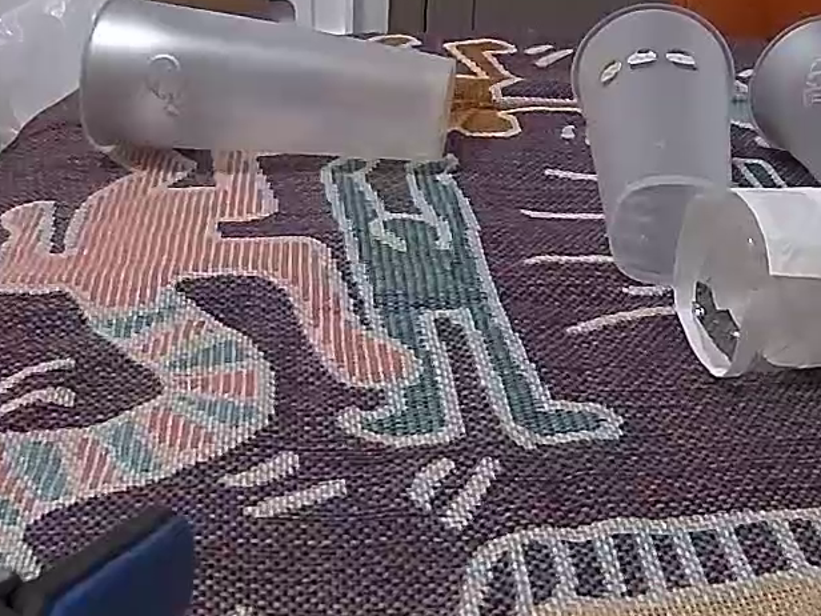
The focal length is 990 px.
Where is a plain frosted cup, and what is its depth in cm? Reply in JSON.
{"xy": [168, 74], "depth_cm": 45.6}
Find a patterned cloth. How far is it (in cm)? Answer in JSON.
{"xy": [501, 543], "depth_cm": 28.5}
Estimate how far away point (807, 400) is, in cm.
35.6
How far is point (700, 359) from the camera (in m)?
0.37
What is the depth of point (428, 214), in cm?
44.8
